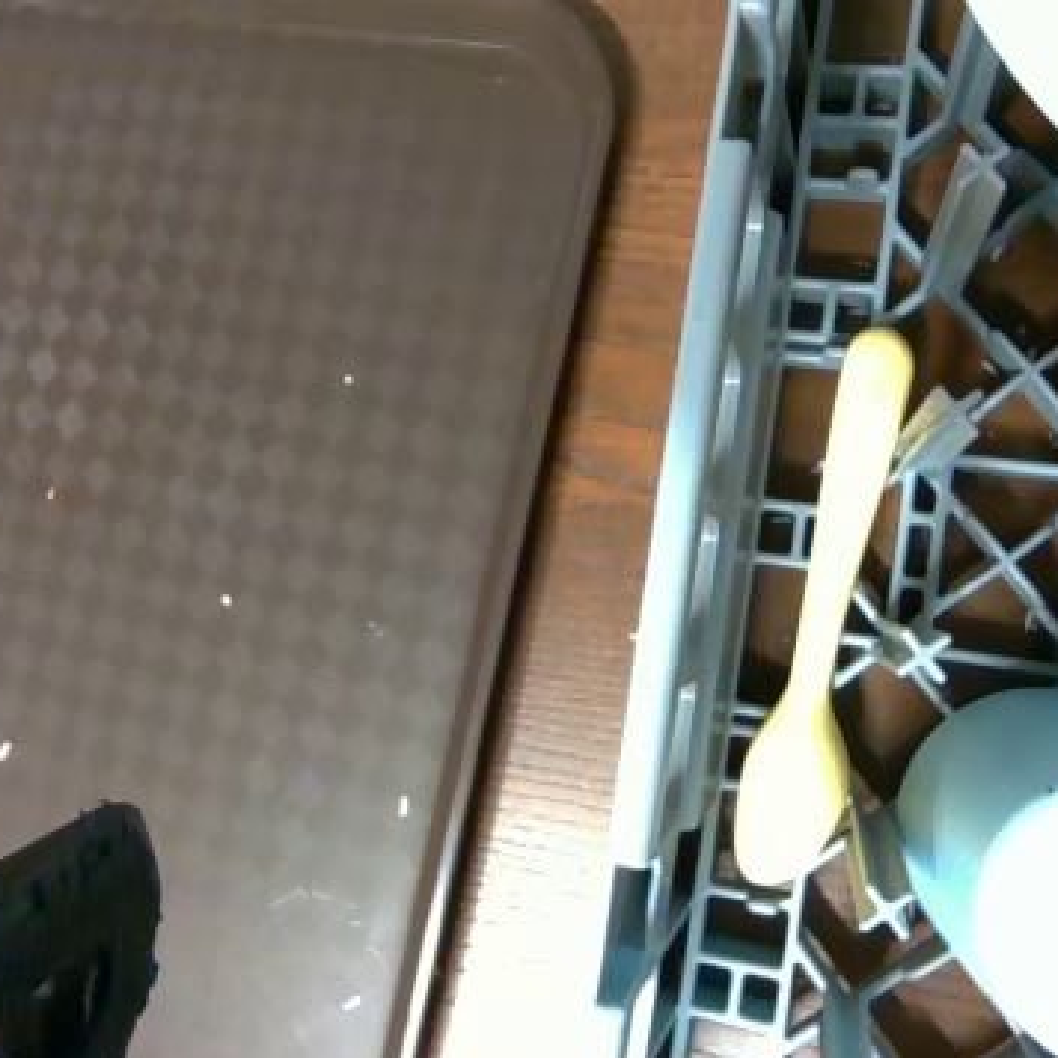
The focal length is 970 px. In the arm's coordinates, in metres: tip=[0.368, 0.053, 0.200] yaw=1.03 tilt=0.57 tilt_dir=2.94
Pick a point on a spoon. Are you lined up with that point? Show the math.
Spoon: at (789, 806)
Going straight down, the gripper lands at: (749, 717)
Offset right in the image ≈ 0.012 m
Offset up in the image ≈ -0.023 m
Image right, in the arm's axes = (cos(yaw), sin(yaw)) = (cos(1.03), sin(1.03)) = (0.515, 0.857)
Image up, in the arm's axes = (-sin(yaw), cos(yaw)) = (-0.857, 0.515)
Move = offset right × image right + offset up × image up = 0.012 × (0.515, 0.857) + (-0.023) × (-0.857, 0.515) = (0.026, -0.002) m
Target = tip + move = (0.368, 0.053) + (0.026, -0.002) = (0.394, 0.051) m
Distance to move = √(0.026² + (-0.002)²) = 0.026 m
Lined up (within 0.02 m)? 0.026 ≥ 0.02, so no
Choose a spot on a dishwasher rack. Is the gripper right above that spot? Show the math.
Dishwasher rack: at (848, 135)
Going straight down, the gripper lands at: (749, 717)
Offset right in the image ≈ 0.031 m
Offset up in the image ≈ 0.174 m
Image right, in the arm's axes = (cos(yaw), sin(yaw)) = (cos(1.03), sin(1.03)) = (0.515, 0.857)
Image up, in the arm's axes = (-sin(yaw), cos(yaw)) = (-0.857, 0.515)
Move = offset right × image right + offset up × image up = 0.031 × (0.515, 0.857) + 0.174 × (-0.857, 0.515) = (-0.133, 0.116) m
Target = tip + move = (0.368, 0.053) + (-0.133, 0.116) = (0.235, 0.169) m
Distance to move = √((-0.133)² + 0.116²) = 0.176 m
Lined up (within 0.02 m)? 0.176 ≥ 0.02, so no
